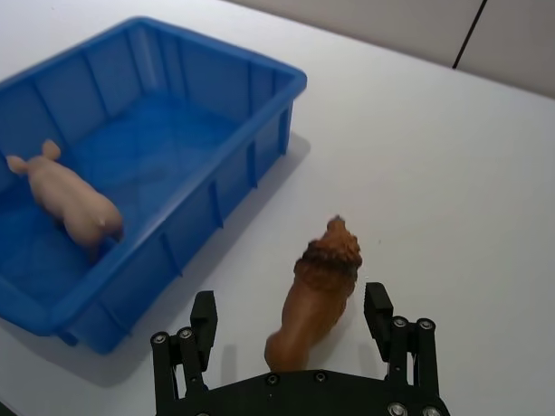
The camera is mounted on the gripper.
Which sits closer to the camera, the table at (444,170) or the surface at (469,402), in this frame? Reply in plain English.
Closer: the surface at (469,402)
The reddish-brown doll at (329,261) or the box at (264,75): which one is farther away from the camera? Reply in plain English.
Probably the box.
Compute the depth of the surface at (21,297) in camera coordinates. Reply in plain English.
About 6.1 inches from the camera.
